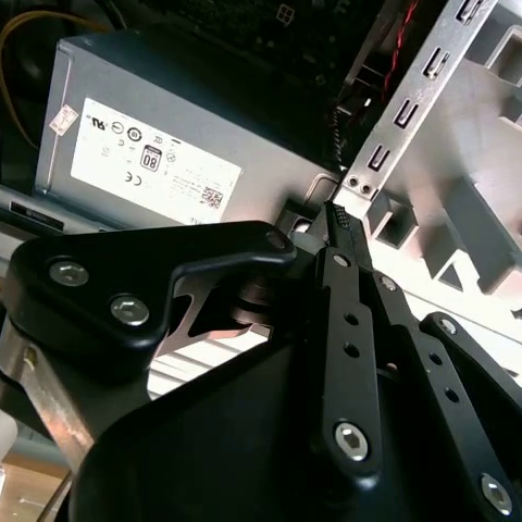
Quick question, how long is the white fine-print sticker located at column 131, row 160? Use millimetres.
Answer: I'd guess 77mm.
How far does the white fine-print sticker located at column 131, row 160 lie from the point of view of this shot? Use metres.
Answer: About 0.211m from the camera.
